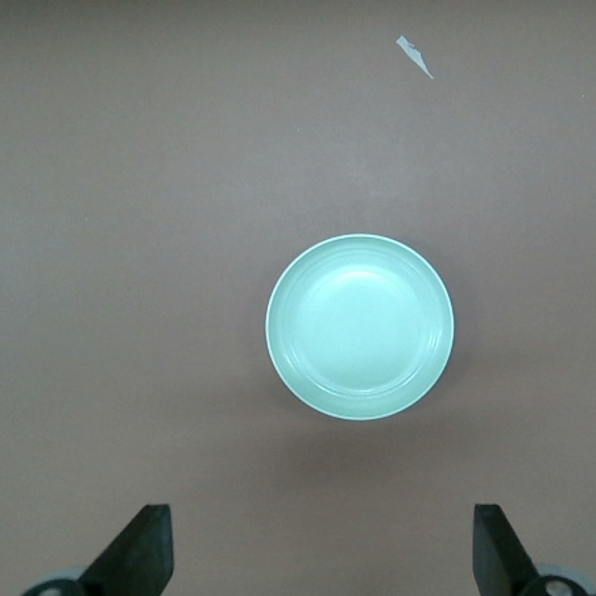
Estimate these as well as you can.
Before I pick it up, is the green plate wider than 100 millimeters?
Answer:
Yes.
